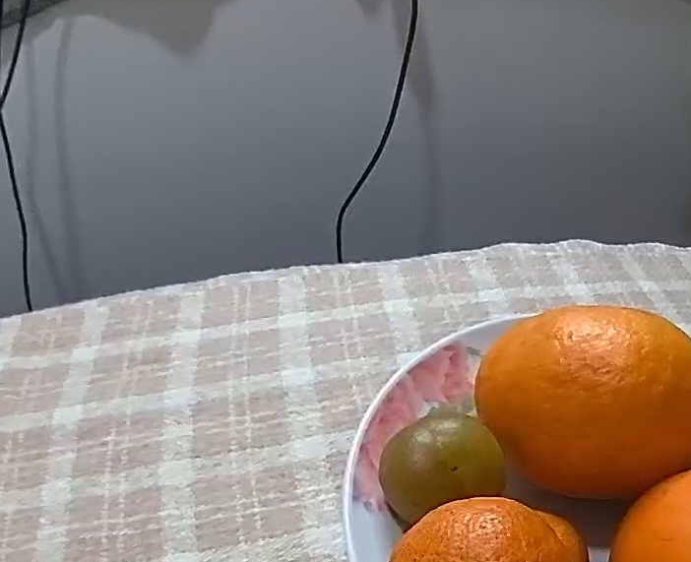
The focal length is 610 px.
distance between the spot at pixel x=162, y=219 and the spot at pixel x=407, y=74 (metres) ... 0.205
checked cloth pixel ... x=4, y=490
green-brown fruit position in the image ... x=441, y=460
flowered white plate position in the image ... x=367, y=440
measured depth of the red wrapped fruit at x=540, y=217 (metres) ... No red wrapped fruit in this image.
